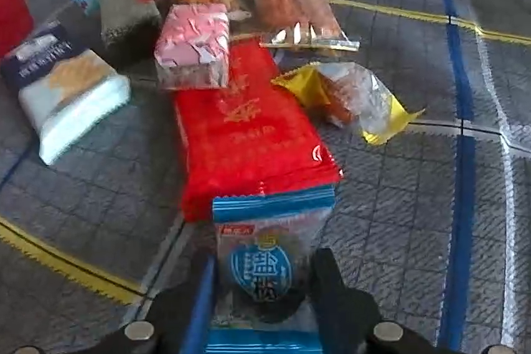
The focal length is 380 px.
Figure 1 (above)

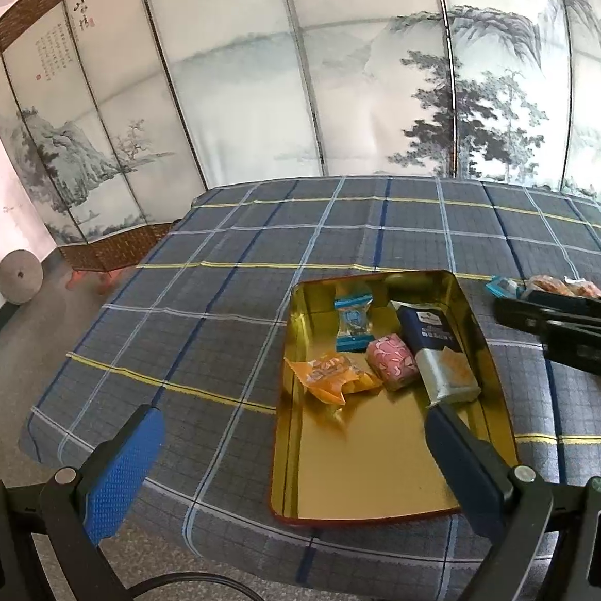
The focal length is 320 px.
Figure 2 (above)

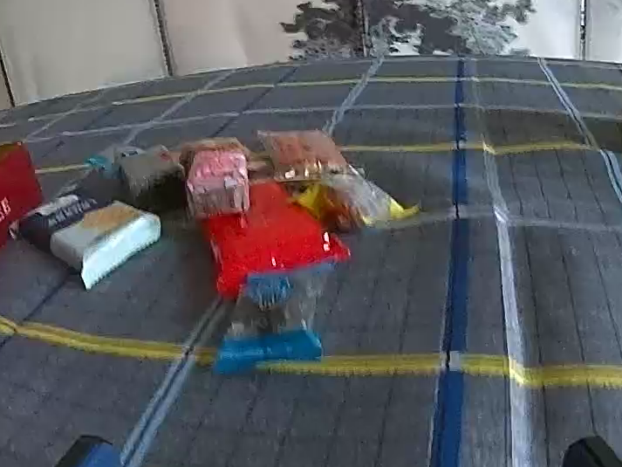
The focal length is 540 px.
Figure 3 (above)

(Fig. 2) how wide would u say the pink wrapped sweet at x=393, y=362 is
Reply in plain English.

I'd put it at 3.8 centimetres.

